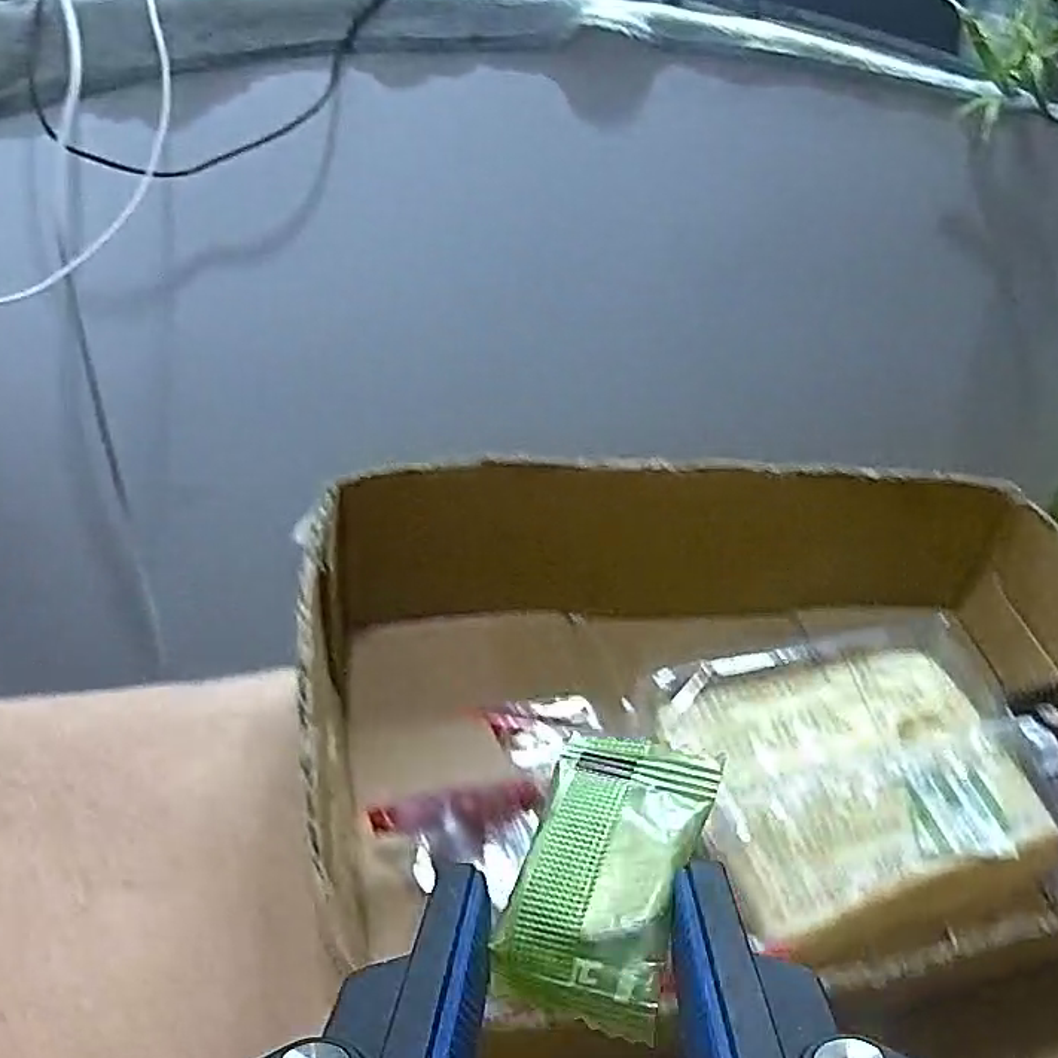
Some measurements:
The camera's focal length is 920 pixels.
(1) With the gripper fingers opening to 0.04 m, is the green packet at x=600, y=895 too wide to fit between them? Yes or no?
Solution: no
(2) From where the camera sits, is the red packet at x=451, y=805 closer or farther than the green packet at x=600, y=895?
Solution: farther
